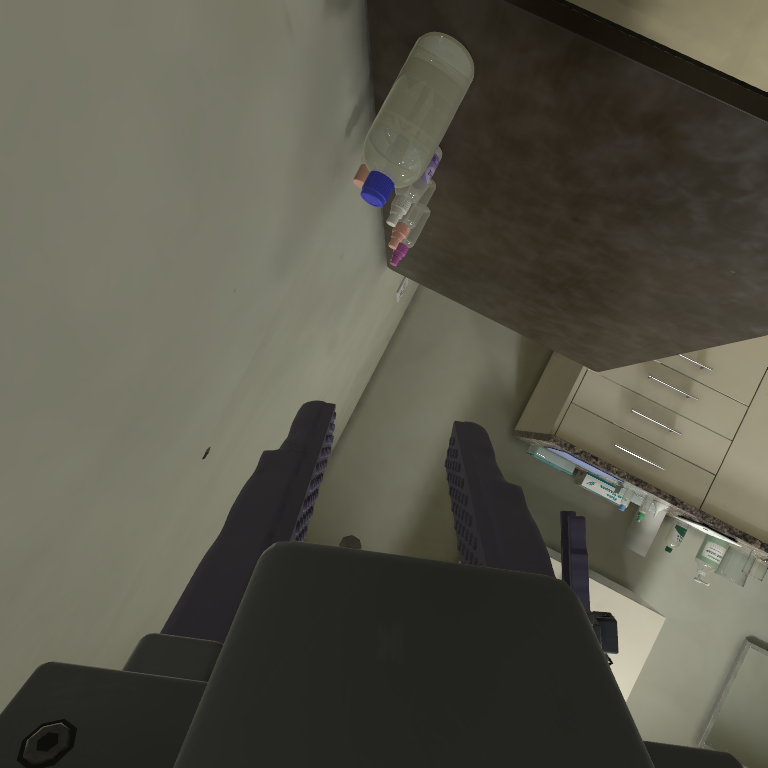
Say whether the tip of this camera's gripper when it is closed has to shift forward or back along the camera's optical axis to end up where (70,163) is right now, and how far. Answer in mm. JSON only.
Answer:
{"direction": "forward", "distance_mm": 96}

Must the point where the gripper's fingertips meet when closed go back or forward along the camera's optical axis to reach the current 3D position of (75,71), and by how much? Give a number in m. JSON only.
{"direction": "forward", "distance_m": 0.074}

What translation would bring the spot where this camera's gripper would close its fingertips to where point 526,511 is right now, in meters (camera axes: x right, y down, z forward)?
(0.031, 0.013, -0.049)

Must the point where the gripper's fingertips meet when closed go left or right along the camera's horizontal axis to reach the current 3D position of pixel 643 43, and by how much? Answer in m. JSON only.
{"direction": "right", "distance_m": 0.201}

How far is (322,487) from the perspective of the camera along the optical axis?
98.92 inches

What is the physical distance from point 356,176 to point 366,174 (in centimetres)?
1.3

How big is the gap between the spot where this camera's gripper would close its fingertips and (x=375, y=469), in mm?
2379

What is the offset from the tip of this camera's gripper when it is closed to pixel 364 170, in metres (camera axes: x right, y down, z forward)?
(-0.027, -0.281, 0.449)

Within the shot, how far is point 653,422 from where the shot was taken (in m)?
1.905

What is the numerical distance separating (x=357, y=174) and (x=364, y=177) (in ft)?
0.034

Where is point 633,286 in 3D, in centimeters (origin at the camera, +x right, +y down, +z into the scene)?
(37.2, -14.6, 74.5)

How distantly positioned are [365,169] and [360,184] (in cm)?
1.9

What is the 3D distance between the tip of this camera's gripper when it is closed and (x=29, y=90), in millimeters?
228

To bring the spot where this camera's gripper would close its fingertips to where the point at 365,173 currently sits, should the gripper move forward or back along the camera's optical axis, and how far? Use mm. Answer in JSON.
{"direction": "forward", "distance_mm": 449}

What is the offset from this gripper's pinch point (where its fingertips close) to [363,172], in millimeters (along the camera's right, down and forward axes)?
(-28, -278, 449)

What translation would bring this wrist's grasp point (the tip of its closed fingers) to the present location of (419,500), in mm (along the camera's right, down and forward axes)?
(175, 565, 2327)

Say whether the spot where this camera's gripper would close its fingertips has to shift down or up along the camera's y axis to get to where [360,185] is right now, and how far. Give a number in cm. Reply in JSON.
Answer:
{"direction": "up", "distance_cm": 26.7}

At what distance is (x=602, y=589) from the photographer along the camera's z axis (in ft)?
6.963

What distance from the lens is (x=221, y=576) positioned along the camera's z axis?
0.280 feet

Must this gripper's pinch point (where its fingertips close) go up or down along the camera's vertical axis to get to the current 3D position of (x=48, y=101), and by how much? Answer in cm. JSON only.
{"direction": "up", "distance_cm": 15.0}
